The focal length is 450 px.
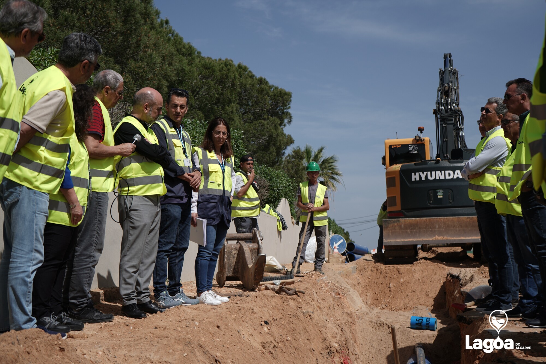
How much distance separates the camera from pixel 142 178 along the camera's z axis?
4.00m

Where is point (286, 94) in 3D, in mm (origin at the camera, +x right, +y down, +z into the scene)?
(917, -5931, 30750)

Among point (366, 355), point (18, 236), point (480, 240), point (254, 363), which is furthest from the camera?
point (480, 240)

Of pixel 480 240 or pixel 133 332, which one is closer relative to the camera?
pixel 133 332

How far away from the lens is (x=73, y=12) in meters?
12.6

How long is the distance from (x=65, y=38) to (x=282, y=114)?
27.9 meters

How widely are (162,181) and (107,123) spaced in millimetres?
696

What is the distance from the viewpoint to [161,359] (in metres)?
2.83

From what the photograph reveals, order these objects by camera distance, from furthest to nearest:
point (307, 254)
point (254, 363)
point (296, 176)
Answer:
point (296, 176) → point (307, 254) → point (254, 363)

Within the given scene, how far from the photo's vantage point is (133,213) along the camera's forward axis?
12.9ft

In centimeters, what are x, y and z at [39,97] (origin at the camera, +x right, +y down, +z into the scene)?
(-143, -52, 277)

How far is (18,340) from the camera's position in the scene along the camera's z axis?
221 cm

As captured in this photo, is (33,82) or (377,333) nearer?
(33,82)

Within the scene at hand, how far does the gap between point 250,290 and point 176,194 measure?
7.88ft

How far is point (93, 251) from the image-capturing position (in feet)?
12.2

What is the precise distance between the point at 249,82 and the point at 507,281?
83.0 ft

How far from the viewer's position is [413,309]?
27.9ft

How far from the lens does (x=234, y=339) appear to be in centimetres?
399

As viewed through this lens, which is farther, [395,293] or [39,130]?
[395,293]

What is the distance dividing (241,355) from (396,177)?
674 centimetres

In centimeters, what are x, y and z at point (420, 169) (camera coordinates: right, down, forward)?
(307, -26, 945)

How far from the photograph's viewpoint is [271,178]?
17.5 metres

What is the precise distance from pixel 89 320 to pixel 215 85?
2156 cm
